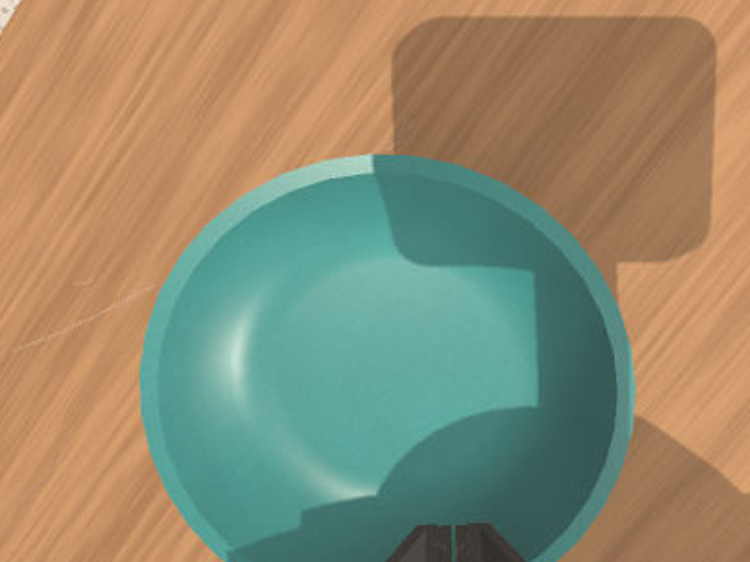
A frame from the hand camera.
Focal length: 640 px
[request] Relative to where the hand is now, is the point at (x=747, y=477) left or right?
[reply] right
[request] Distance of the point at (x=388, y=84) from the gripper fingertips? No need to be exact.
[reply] about 8 cm
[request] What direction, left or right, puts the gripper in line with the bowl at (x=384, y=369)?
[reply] left
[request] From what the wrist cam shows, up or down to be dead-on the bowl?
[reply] up
